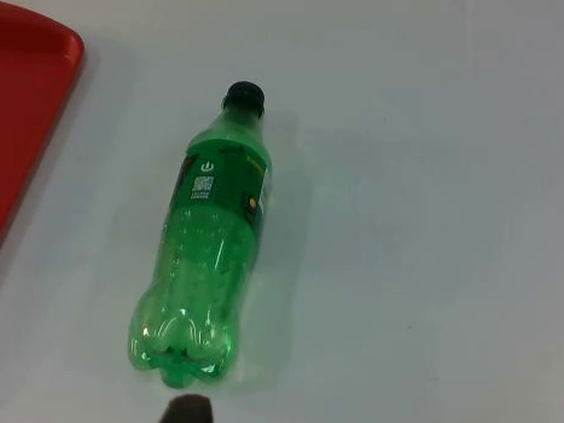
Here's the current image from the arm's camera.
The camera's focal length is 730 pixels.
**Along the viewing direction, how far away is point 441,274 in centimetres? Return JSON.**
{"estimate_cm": 49.1}

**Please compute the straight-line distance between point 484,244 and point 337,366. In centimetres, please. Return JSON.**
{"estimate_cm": 14.3}

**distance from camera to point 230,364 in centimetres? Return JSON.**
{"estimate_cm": 42.1}

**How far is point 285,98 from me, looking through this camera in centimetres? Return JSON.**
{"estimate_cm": 61.4}

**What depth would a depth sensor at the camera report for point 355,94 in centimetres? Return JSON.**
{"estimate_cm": 61.9}

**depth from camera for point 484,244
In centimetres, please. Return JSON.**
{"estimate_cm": 51.0}

